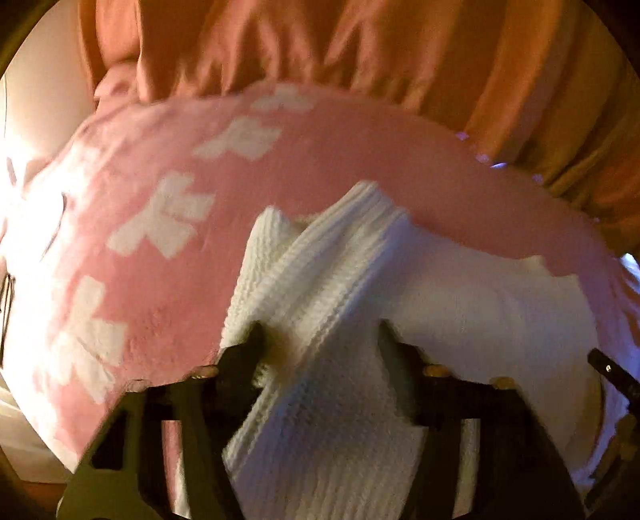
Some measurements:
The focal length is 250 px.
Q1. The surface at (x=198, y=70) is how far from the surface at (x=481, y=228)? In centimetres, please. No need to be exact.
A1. I'd say 48 centimetres.

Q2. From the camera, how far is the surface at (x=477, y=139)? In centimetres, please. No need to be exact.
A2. 33 centimetres.

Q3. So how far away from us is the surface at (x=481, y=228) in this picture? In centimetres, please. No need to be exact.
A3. Close to 23 centimetres.

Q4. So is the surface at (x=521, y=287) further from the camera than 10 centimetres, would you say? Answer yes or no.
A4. yes

